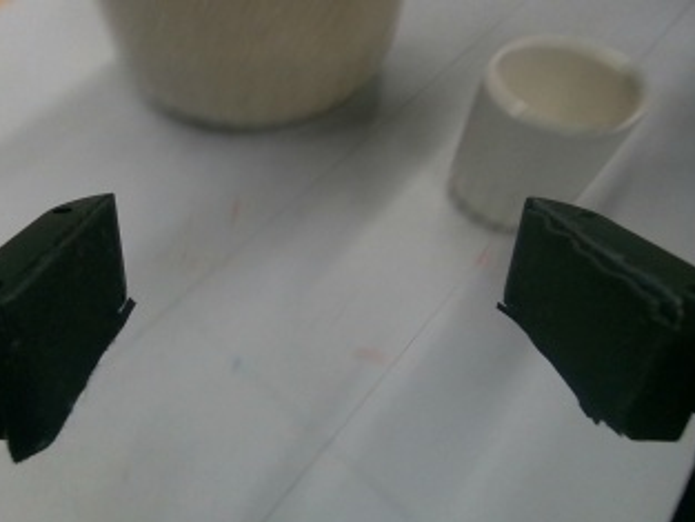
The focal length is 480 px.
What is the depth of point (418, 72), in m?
0.311
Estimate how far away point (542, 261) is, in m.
0.088
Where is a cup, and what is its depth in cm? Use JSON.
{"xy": [560, 132], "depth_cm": 18.6}
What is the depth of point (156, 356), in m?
0.210
